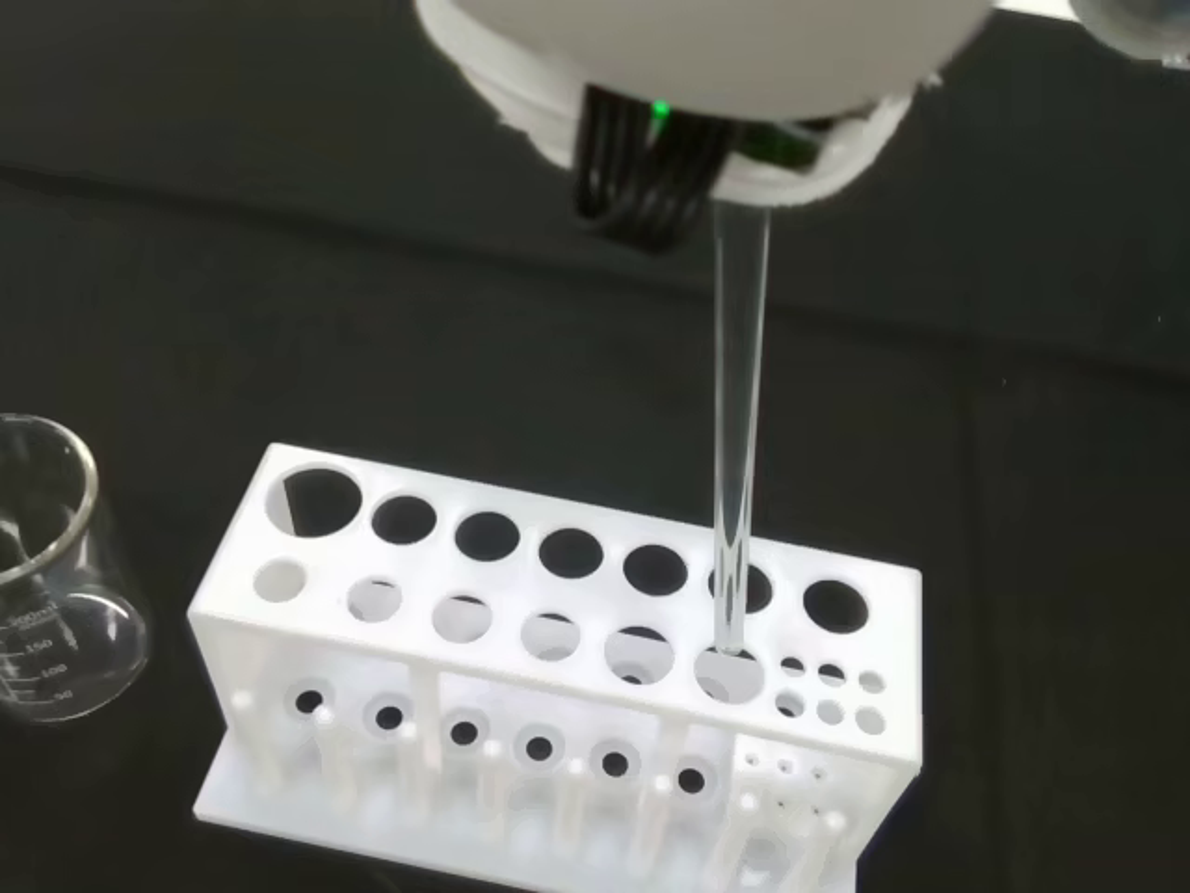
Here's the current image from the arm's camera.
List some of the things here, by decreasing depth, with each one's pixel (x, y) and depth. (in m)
- white test tube rack: [454, 676], 0.433 m
- glass beaker: [75, 629], 0.385 m

